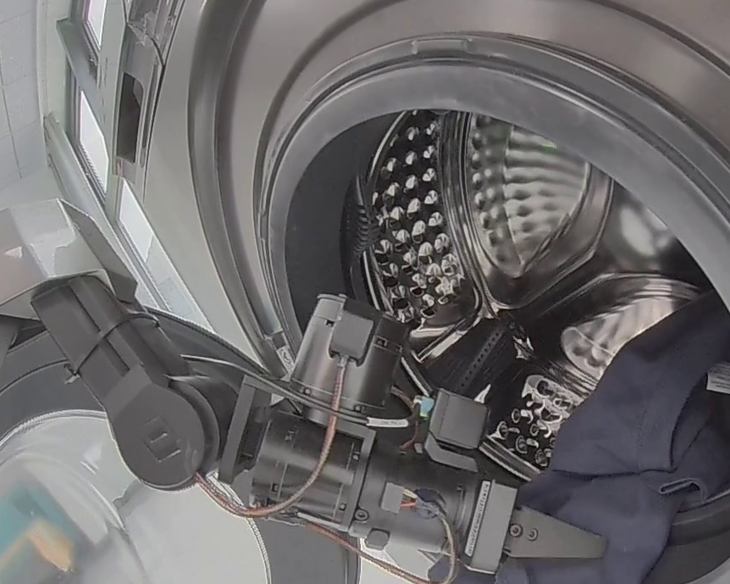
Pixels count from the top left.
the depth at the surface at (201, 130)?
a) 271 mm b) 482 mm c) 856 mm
a) 271 mm
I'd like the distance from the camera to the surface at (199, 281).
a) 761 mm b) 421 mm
b) 421 mm
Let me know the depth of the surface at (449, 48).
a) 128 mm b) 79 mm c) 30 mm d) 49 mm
a) 128 mm
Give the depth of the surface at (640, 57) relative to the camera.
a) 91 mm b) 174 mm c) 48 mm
a) 91 mm
